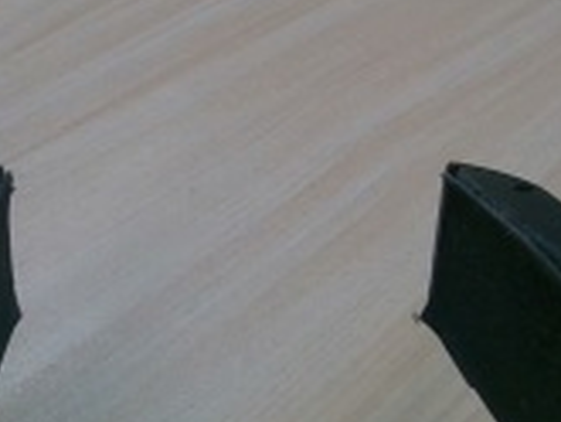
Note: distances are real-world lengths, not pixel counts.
dist point (x=171, y=406) to point (x=73, y=168): 2.4 in
point (x=215, y=236) compared to point (x=409, y=131), nearer: point (x=215, y=236)
point (x=215, y=175) vs point (x=171, y=406) nearer: point (x=171, y=406)
point (x=443, y=18) observed depth: 10.0 in
point (x=409, y=131) distance from point (x=443, y=18): 2.1 in
point (x=73, y=168) depth: 6.8 in
distance point (x=317, y=229) to point (x=215, y=175): 1.1 in
